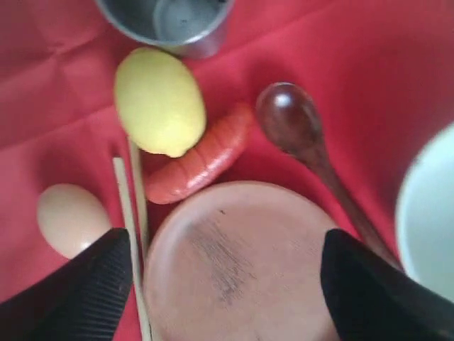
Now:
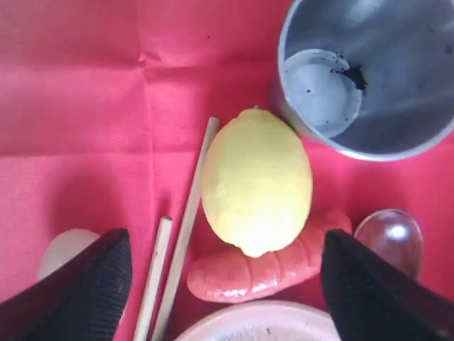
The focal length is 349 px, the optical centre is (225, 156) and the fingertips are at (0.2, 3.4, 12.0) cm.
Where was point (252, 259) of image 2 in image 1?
[182, 161]
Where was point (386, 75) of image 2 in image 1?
out of view
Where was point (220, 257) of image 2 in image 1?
[162, 169]
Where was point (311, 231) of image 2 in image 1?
[219, 124]
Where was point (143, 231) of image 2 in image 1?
[104, 171]
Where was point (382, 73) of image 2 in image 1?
out of view
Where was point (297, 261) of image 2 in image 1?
[213, 149]
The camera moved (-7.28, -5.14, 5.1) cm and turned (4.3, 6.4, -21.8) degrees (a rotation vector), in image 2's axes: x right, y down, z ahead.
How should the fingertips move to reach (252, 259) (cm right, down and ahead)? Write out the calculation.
Same point in image 1: (182, 161)
Lens distortion: small
Without the rotation = (182, 161) rotated by (-4.3, -6.4, 21.8) degrees = (139, 163)
Parallax in x = 139 - 252 = -113 px
Pixels from centre = 139 - 225 = -86 px
Depth = (focal length * move right - pixels from centre * move ahead) / parallax = (349 * (-7.28) - (-86) * 5.1) / (-113) = (-2540.72 - (-438.6)) / (-113) = -2102.12 / (-113) = 18.6 cm
Right of the camera = (x - centre x) * depth / focal length = (252 - 225) * 18.6 / 349 = 1.4 cm
Down from the camera = (y - centre y) * depth / focal length = (259 - 156) * 18.6 / 349 = 5.5 cm
Offset = (right, down, depth) - fingertips = (1.4, 5.5, 18.6) - (0.2, 3.4, 12.0) = (1.2, 2.1, 6.6) cm
Would closing now pinch that exact spot? no
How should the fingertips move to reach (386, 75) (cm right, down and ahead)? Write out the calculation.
Same point in image 1: out of view, so can't triangulate
Depth ≈ 18.5 cm
Right of the camera ≈ 8.4 cm
Down from the camera ≈ -4.2 cm
Offset = (right, down, depth) - fingertips = (8.4, -4.2, 18.5) - (0.2, 3.4, 12.0) = (8.2, -7.6, 6.5) cm
Would closing now pinch that exact spot? no
